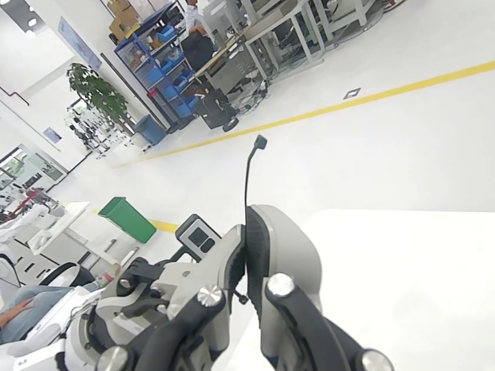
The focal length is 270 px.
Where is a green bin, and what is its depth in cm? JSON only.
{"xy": [118, 210], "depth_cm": 234.9}
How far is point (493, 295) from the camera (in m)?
0.316
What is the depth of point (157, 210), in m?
2.959
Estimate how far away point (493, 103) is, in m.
1.384
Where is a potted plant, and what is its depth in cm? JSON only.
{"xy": [87, 83], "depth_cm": 455.0}
